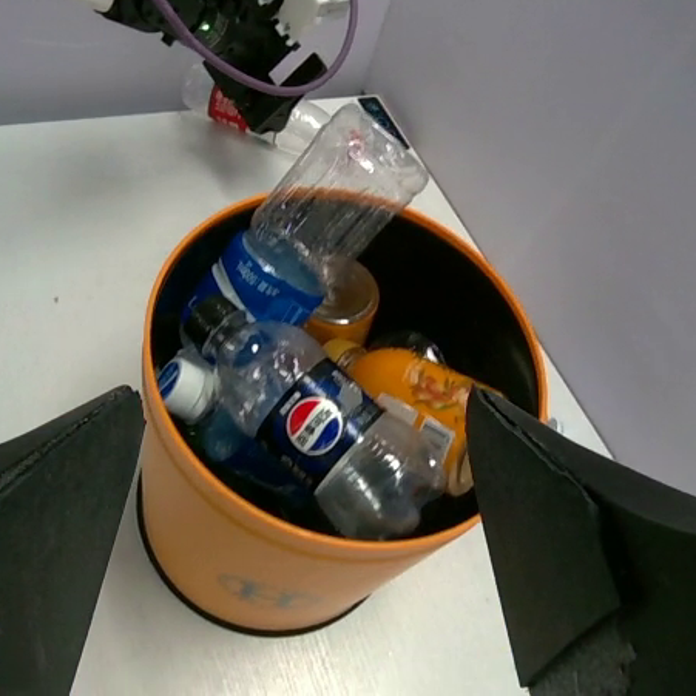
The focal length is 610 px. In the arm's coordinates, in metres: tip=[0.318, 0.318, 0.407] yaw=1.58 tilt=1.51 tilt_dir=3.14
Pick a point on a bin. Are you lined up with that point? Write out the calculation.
Bin: at (258, 573)
Where the gripper would land if it went straight down: (188, 645)
Gap right in the picture ≈ 0.023 m
Gap up in the picture ≈ 0.011 m
Picture right, in the arm's axes = (cos(yaw), sin(yaw)) = (cos(1.58), sin(1.58)) = (-0.009, 1.000)
Picture up, in the arm's axes = (-sin(yaw), cos(yaw)) = (-1.000, -0.009)
Move = gap right × picture right + gap up × picture up = 0.023 × (-0.009, 1.000) + 0.011 × (-1.000, -0.009) = (-0.011, 0.023) m
Goal = tip + move = (0.318, 0.318) + (-0.011, 0.023) = (0.307, 0.341) m
Distance to move = √((-0.011)² + 0.023²) = 0.025 m
Lined up (within 0.02 m)? 0.025 ≥ 0.02, so no
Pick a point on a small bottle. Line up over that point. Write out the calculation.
Small bottle: at (368, 471)
Where the gripper would land if it went straight down: (188, 645)
Gap right in the picture ≈ 0.057 m
Gap up in the picture ≈ 0.037 m
Picture right, in the arm's axes = (cos(yaw), sin(yaw)) = (cos(1.58), sin(1.58)) = (-0.009, 1.000)
Picture up, in the arm's axes = (-sin(yaw), cos(yaw)) = (-1.000, -0.009)
Move = gap right × picture right + gap up × picture up = 0.057 × (-0.009, 1.000) + 0.037 × (-1.000, -0.009) = (-0.038, 0.057) m
Goal = tip + move = (0.318, 0.318) + (-0.038, 0.057) = (0.280, 0.375) m
Distance to move = √((-0.038)² + 0.057²) = 0.069 m
Lined up already (within 0.02 m)? 0.069 ≥ 0.02, so no
